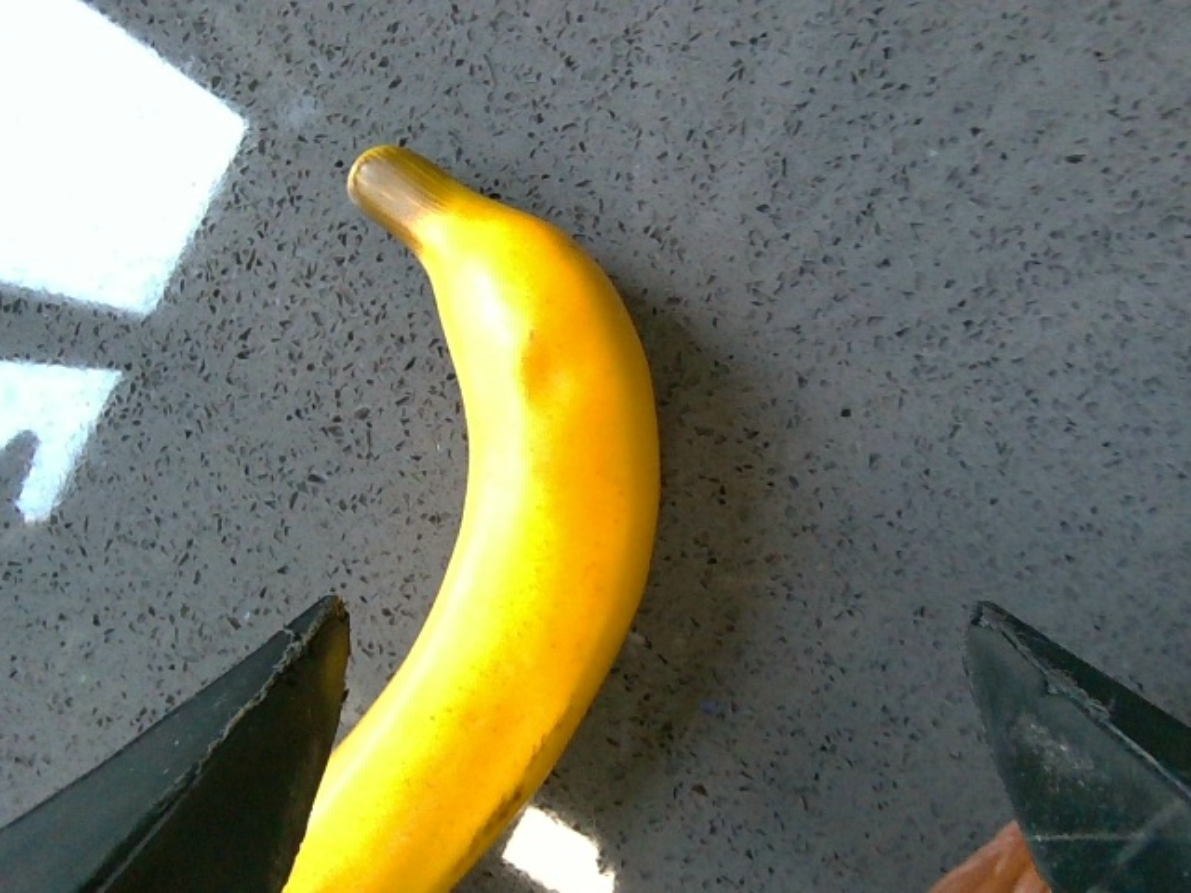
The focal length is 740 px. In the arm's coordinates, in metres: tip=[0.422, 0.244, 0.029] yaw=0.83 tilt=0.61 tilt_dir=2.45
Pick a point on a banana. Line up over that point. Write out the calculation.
Banana: at (473, 720)
Where the gripper would land: (642, 591)
Gap right in the picture ≈ -0.031 m
Gap up in the picture ≈ -0.024 m
Picture right, in the arm's axes = (cos(yaw), sin(yaw)) = (cos(0.83), sin(0.83)) = (0.675, 0.738)
Picture up, in the arm's axes = (-sin(yaw), cos(yaw)) = (-0.738, 0.675)
Move = gap right * picture right + gap up * picture up = -0.031 * (0.675, 0.738) + (-0.024) * (-0.738, 0.675) = (-0.003, -0.039) m
Target = tip + move = (0.422, 0.244) + (-0.003, -0.039) = (0.419, 0.205) m
Length of the move = sqrt((-0.003)^2 + (-0.039)^2) = 0.039 m
Lined up to begin with (within 0.02 m)? 0.039 >= 0.02, so no
